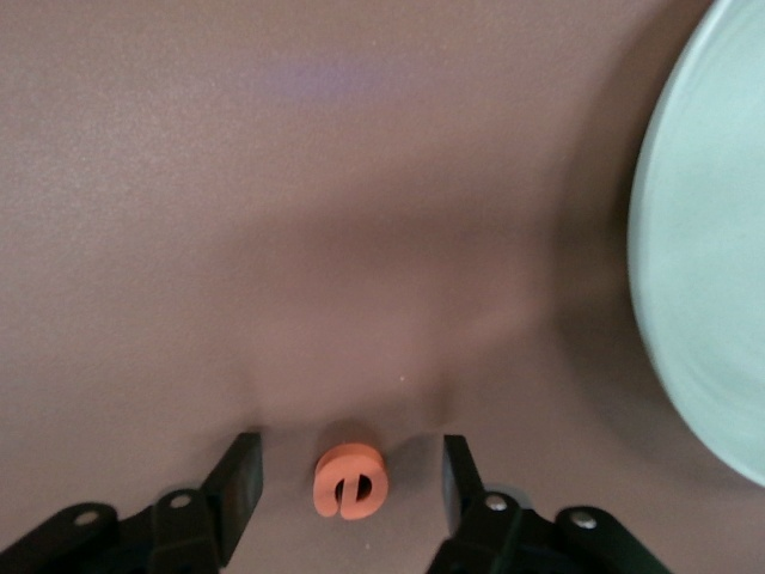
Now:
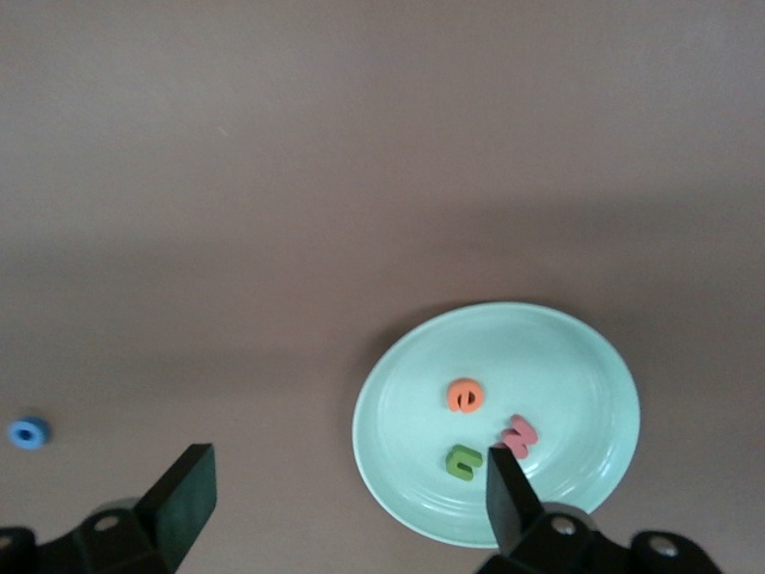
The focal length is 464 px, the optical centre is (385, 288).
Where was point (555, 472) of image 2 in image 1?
out of view
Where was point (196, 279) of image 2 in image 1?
[169, 57]
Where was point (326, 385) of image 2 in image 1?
[520, 242]
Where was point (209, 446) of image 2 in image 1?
on the gripper
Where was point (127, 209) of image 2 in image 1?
out of view
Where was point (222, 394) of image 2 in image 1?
[297, 335]
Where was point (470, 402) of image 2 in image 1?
out of view
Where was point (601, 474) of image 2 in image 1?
out of view
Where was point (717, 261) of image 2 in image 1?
out of view
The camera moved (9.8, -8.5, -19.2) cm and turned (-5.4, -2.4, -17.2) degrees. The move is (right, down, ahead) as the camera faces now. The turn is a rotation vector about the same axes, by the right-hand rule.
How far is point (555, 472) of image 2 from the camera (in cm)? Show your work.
Same point in image 1: out of view, so can't triangulate
Depth ≈ 35.1 cm
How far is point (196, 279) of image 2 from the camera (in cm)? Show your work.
Same point in image 1: (169, 57)
Lens distortion: small
With the camera's turn undone = (169, 57) rotated by (5.4, 2.4, 17.2) degrees = (267, -50)
Parallax in y = -50 - 279 = -329 px
Pixels from centre = -50 - 288 = -338 px
Depth = (focal length · move down - pixels from centre · move ahead) / parallax = (464 · (-8.5) - (-338) · (-19.2)) / (-329) = (-3944 - 6489.6) / (-329) = -10433.6 / (-329) = 31.7 cm
